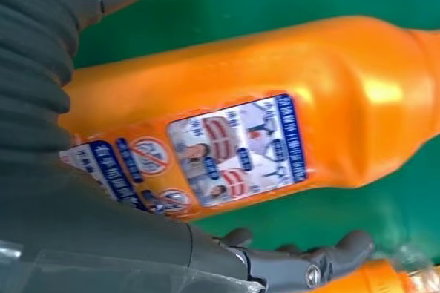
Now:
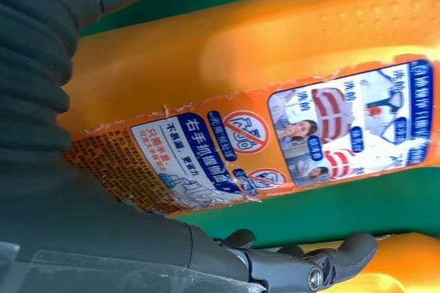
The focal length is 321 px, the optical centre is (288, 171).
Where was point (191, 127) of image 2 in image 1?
[101, 153]
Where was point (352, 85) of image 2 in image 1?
[234, 114]
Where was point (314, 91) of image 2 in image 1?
[204, 120]
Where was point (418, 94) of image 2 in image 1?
[286, 120]
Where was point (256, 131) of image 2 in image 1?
[159, 154]
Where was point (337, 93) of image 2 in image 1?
[223, 120]
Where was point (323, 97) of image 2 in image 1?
[212, 124]
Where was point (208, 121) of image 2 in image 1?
[116, 147]
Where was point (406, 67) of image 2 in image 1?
[273, 99]
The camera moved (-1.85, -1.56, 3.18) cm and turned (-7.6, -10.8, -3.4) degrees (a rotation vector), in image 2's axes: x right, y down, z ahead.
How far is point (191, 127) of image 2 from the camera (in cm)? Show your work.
Same point in image 1: (101, 153)
Lens distortion: small
Without the rotation = (101, 153) rotated by (7.6, 10.8, 3.4) degrees = (175, 104)
Shift in y = 104 - 127 = -23 px
Pixels from centre = 104 - 171 = -67 px
Depth = (focal length * move down - pixels from centre * move ahead) / shift = (321 * (-1.56) - (-67) * 3.18) / (-23) = (-500.76 - (-213.06)) / (-23) = -287.7 / (-23) = 12.5 cm
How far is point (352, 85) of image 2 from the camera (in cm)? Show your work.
Same point in image 1: (234, 114)
Lens distortion: small
Without the rotation = (234, 114) rotated by (7.6, 10.8, 3.4) degrees = (299, 68)
Shift in x = 299 - 352 = -53 px
Pixels from centre = 299 - 288 = 11 px
Depth = (focal length * move right - pixels from centre * move ahead) / shift = (321 * (-1.85) - 11 * 3.18) / (-53) = (-593.85 - 34.98) / (-53) = -628.83 / (-53) = 11.9 cm
